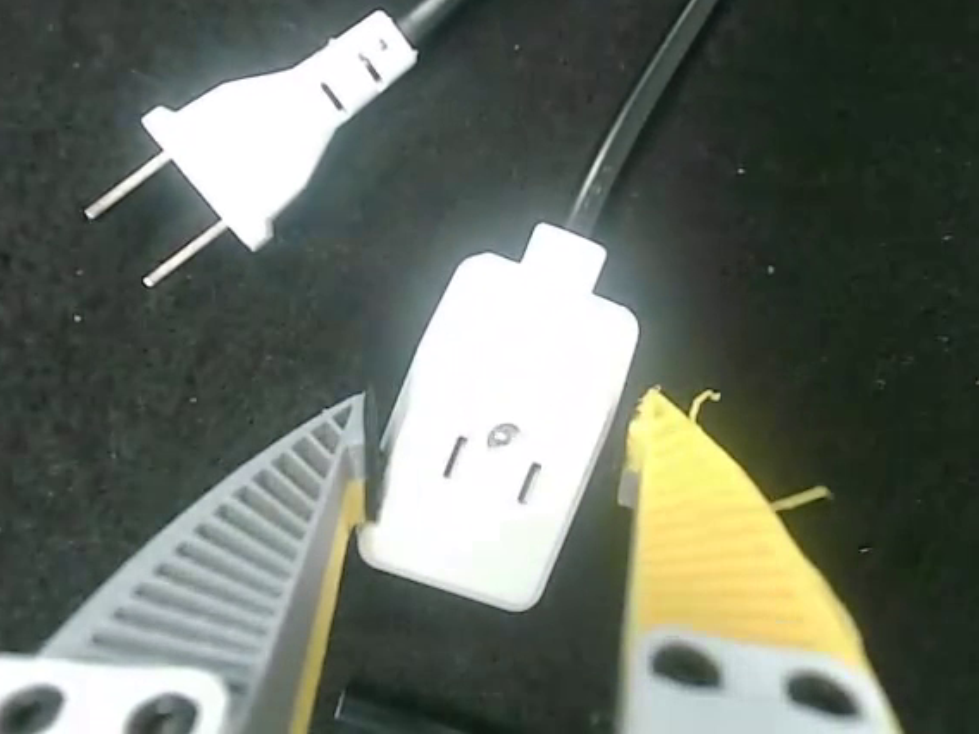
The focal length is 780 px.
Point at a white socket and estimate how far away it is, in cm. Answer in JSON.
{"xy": [516, 340], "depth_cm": 12.0}
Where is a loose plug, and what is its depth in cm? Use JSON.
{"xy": [268, 121], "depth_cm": 11.8}
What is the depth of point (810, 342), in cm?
14.3
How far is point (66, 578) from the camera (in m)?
0.134
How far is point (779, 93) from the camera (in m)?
0.138
